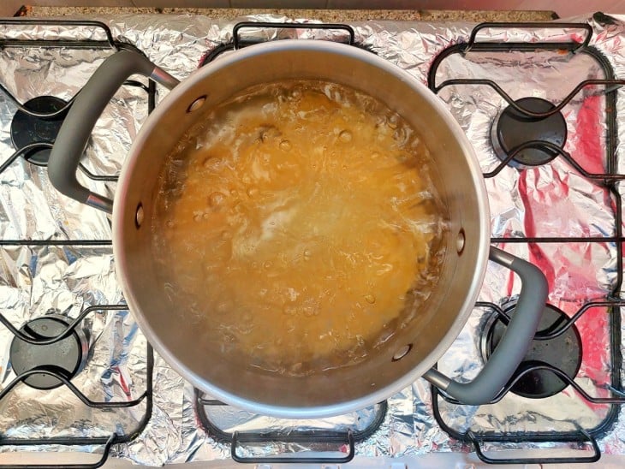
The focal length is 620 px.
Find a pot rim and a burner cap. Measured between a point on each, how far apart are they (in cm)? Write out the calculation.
Pot rim: at (469, 293), depth: about 42.3 cm
Burner cap: at (540, 353), depth: about 52.3 cm
Gap in the image plane: about 10.4 cm
Depth gap = 52.3 - 42.3 = 10.0 cm
Straight-line distance = sqrt(gap in the image plane^2 + depth gap^2) = sqrt(10.4^2 + 10.0^2) = 14.4 cm
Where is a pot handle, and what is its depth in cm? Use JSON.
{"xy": [89, 118], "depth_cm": 40.7}
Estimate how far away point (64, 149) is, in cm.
40.7
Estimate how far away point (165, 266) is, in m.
0.475
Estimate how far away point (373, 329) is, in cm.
48.9
